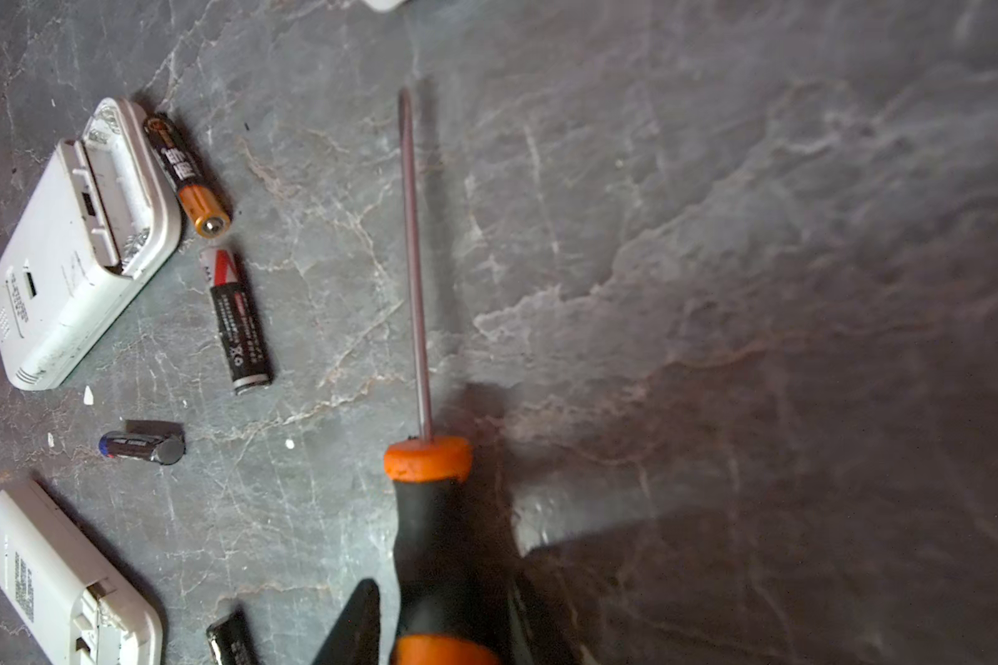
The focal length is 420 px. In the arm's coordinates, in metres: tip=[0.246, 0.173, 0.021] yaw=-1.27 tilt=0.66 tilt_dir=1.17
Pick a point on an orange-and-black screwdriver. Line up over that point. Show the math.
Orange-and-black screwdriver: at (431, 519)
Where the gripper would land: (432, 605)
Error right in the image ~ 0.003 m
Error up in the image ~ 0.021 m
Image right, in the arm's axes = (cos(yaw), sin(yaw)) = (cos(-1.27), sin(-1.27)) = (0.296, -0.955)
Image up, in the arm's axes = (-sin(yaw), cos(yaw)) = (0.955, 0.296)
Move = error right * image right + error up * image up = 0.003 * (0.296, -0.955) + 0.021 * (0.955, 0.296) = (0.021, 0.003) m
Target = tip + move = (0.246, 0.173) + (0.021, 0.003) = (0.267, 0.176) m
Length of the move = sqrt(0.021**2 + 0.003**2) = 0.021 m
Lined up to begin with (within 0.02 m)? 0.021 >= 0.02, so no
